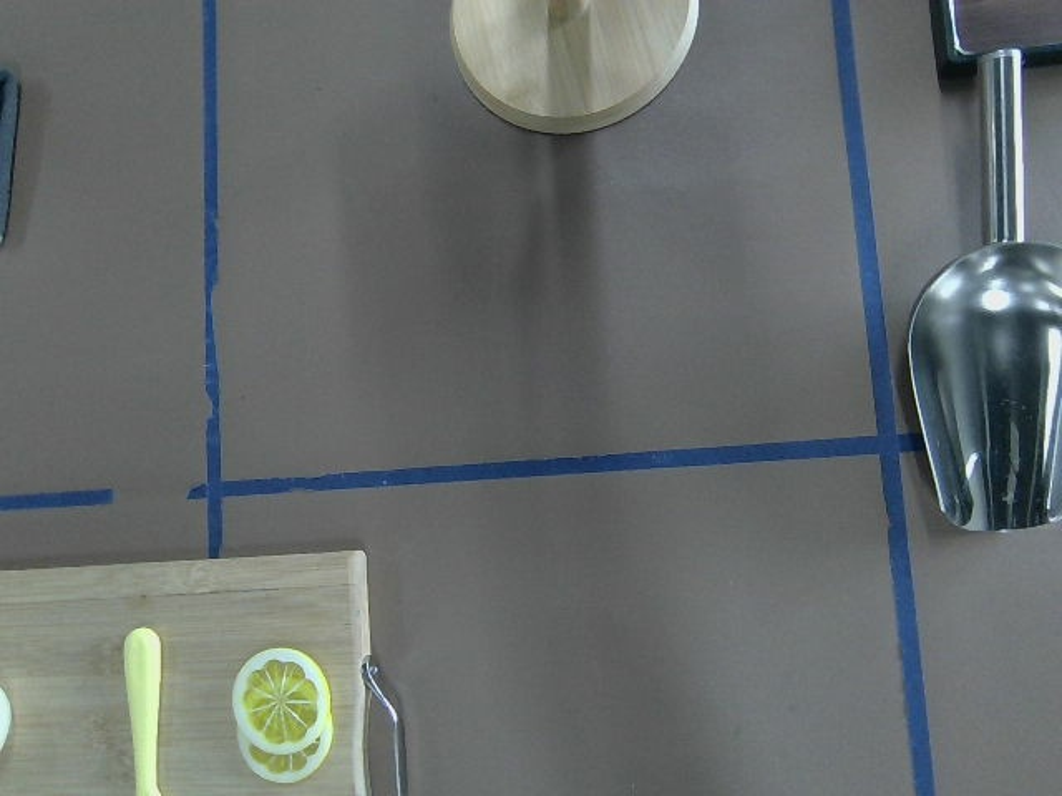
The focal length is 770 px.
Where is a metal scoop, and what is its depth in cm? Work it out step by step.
Position in the image: (986, 322)
Opposite edges: (984, 55), (984, 529)
Span in the image = 529 - 55 = 474 px
True span ~ 23.8 cm
Depth = focal length * true span / span in the image = 770 * 23.8 / 474 = 38.7 cm
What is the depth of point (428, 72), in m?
0.486
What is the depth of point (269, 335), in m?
0.488
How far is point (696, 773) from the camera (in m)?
0.420
